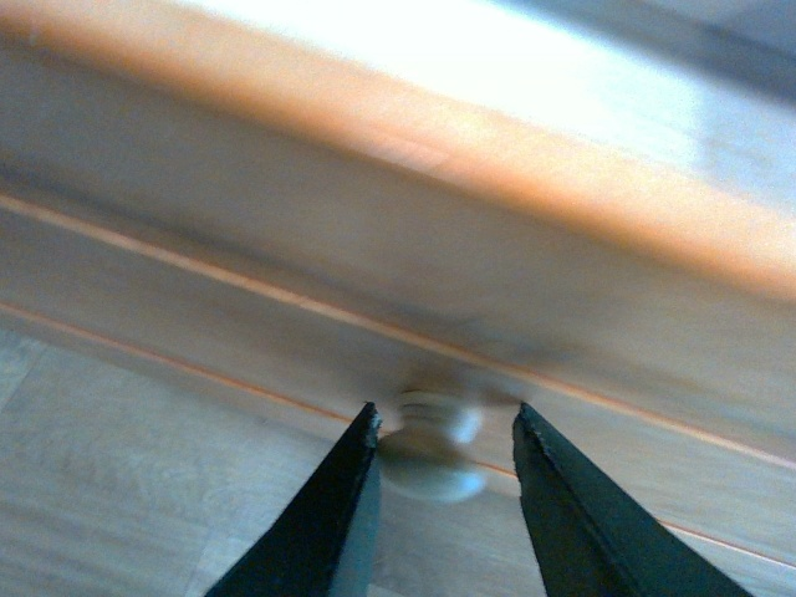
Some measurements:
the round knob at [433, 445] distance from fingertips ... 1.5 cm
